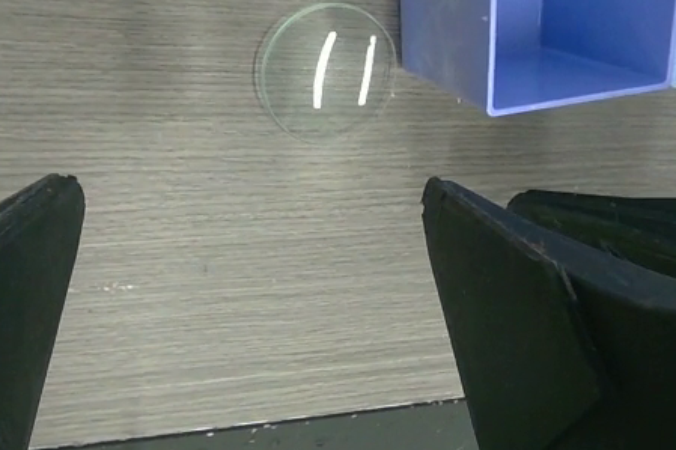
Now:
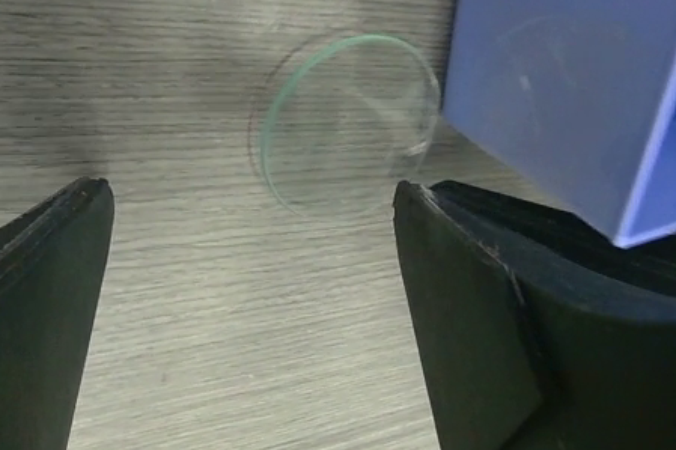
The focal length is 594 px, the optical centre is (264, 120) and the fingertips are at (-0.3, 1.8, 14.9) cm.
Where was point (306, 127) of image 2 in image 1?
[295, 72]
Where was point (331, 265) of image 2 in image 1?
[330, 188]
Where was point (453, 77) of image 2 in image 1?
[405, 38]
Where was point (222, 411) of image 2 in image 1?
[252, 309]
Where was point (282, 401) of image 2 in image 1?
[302, 309]
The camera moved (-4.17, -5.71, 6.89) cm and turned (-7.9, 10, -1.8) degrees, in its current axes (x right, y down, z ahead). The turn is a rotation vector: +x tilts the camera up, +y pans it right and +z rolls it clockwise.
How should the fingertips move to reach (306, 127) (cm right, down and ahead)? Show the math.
In image 1: (295, 72)
Lens distortion: small
Corrected for the turn = (295, 72) rotated by (7.9, -10, 1.8) degrees = (193, -13)
Parallax in y = -13 - 127 = -140 px
Pixels from centre = -13 - 120 = -133 px
Depth = (focal length * move down - pixels from centre * move ahead) / parallax = (594 * (-5.71) - (-133) * 6.89) / (-140) = (-3391.74 - (-916.37)) / (-140) = -2475.37 / (-140) = 17.7 cm
Right of the camera = (x - centre x) * depth / focal length = (306 - 264) * 17.7 / 594 = 1.3 cm
Down from the camera = (y - centre y) * depth / focal length = (127 - 120) * 17.7 / 594 = 0.2 cm
From the fingertips = (right, down, depth) - fingertips = (1.3, 0.2, 17.7) - (-0.3, 1.8, 14.9) = (1.6, -1.6, 2.8) cm
Would closing now pinch that exact spot? no
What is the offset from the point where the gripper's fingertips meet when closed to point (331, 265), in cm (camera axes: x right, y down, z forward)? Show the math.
In image 1: (330, 188)
Lens distortion: small
Corrected for the turn = (330, 188) rotated by (7.9, -10, 1.8) degrees = (225, 106)
Parallax in y = 106 - 265 = -159 px
Pixels from centre = 106 - 120 = -14 px
Depth = (focal length * move down - pixels from centre * move ahead) / parallax = (594 * (-5.71) - (-14) * 6.89) / (-159) = (-3391.74 - (-96.46)) / (-159) = -3295.28 / (-159) = 20.7 cm
Right of the camera = (x - centre x) * depth / focal length = (331 - 264) * 20.7 / 594 = 2.3 cm
Down from the camera = (y - centre y) * depth / focal length = (265 - 120) * 20.7 / 594 = 5.1 cm
From the fingertips = (right, down, depth) - fingertips = (2.3, 5.1, 20.7) - (-0.3, 1.8, 14.9) = (2.6, 3.3, 5.8) cm
Would closing now pinch that exact spot? no
